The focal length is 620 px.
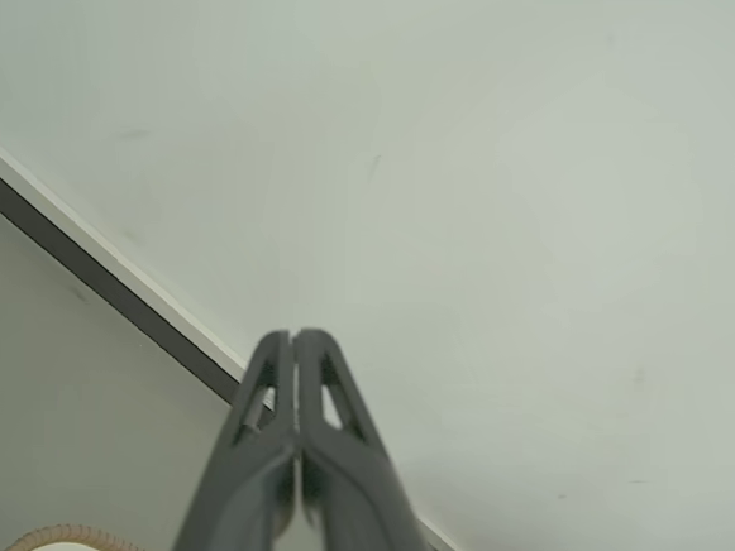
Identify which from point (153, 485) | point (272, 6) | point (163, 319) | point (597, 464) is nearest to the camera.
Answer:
point (272, 6)

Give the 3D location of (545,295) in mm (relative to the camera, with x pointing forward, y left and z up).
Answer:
(734, -200, -23)

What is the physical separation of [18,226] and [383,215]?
17.19 inches

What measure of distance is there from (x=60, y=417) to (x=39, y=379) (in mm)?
46

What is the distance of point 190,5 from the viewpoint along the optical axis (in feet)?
1.887

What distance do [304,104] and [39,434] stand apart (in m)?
0.429

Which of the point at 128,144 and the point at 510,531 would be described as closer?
the point at 128,144

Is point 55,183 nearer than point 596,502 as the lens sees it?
Yes

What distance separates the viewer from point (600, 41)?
1.947ft

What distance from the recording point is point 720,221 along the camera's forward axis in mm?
682

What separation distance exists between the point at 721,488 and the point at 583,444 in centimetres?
20.7

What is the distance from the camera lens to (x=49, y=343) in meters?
0.647

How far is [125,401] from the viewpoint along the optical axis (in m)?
0.689

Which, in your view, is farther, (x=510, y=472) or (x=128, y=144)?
(x=510, y=472)

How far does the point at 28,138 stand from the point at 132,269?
0.189 m

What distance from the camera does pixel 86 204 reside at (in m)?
0.684

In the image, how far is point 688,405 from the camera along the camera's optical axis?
810 millimetres

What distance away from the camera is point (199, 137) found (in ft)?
2.110

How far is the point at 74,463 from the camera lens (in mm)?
588

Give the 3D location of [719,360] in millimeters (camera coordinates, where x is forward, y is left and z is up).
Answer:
(774, -411, -102)

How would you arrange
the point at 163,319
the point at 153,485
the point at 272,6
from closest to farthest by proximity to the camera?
1. the point at 272,6
2. the point at 153,485
3. the point at 163,319

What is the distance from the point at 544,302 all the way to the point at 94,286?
544 millimetres

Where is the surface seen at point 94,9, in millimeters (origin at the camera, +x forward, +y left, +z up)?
(576, 265, 261)
